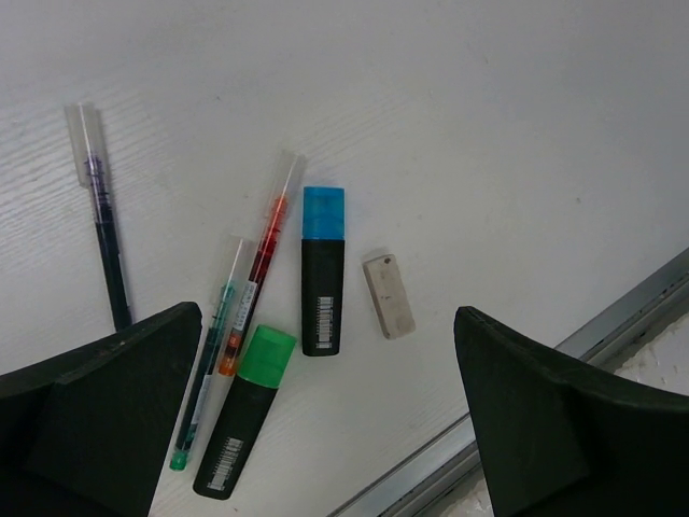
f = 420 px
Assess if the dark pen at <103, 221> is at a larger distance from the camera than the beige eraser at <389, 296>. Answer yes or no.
no
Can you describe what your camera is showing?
Two dark gripper fingers are over a pale tabletop holding three thin pens with clear caps, two highlighters and a small eraser-like block, with a metal edge at the lower right.
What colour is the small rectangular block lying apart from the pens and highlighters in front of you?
Off-white or light beige
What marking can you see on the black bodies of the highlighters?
Each has a white label with a black barcode.
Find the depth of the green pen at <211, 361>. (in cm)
24.7 centimeters
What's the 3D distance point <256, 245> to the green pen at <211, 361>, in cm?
7.4 centimeters
